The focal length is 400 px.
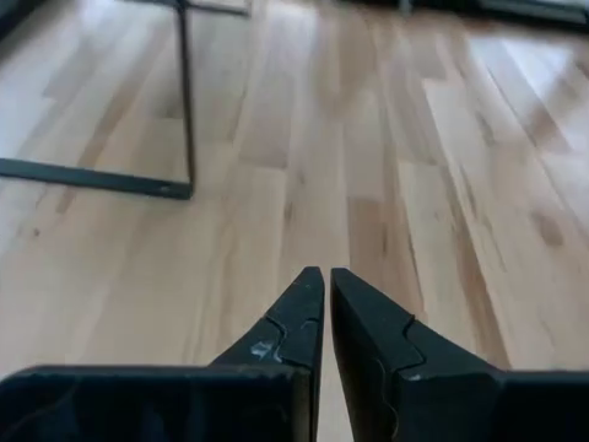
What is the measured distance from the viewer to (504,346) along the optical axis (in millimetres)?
224

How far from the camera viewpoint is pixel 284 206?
0.275m

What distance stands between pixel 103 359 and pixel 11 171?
6.14 inches

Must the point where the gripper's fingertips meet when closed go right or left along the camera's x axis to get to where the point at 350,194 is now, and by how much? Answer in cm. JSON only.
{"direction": "right", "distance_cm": 3.1}

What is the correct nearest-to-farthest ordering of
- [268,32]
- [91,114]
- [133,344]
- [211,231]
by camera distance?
1. [133,344]
2. [211,231]
3. [91,114]
4. [268,32]

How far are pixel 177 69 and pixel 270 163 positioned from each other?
15.4cm

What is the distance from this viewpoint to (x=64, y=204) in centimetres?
25.0

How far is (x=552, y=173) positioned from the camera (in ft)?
1.123

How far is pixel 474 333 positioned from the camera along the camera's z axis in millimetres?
228

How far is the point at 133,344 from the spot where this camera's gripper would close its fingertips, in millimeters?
133

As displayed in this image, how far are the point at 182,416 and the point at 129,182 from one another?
0.259 metres

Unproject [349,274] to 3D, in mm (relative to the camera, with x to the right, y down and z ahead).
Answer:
(13, 13, 98)

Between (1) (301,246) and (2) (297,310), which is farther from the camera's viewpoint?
(1) (301,246)

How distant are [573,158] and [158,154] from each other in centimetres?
36.3

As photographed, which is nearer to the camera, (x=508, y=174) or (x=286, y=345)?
(x=286, y=345)

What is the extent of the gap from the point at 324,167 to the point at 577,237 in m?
0.195

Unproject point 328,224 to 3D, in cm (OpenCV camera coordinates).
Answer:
(2.3, 0.2, 27.0)

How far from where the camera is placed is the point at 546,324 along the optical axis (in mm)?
237

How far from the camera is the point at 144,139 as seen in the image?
11.91 inches

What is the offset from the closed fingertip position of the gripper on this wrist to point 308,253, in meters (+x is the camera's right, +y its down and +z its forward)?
(-0.001, 0.001, 0.141)

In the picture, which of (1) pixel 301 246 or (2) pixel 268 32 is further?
(2) pixel 268 32

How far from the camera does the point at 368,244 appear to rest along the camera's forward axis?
0.262 m

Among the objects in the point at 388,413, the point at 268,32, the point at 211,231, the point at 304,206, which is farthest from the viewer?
the point at 268,32

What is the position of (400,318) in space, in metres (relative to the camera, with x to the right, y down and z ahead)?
(0.020, 0.018, 0.074)

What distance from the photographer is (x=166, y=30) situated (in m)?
0.424

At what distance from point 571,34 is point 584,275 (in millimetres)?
479

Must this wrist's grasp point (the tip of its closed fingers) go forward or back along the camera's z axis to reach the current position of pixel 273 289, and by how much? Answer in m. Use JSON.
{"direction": "forward", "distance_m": 0.120}
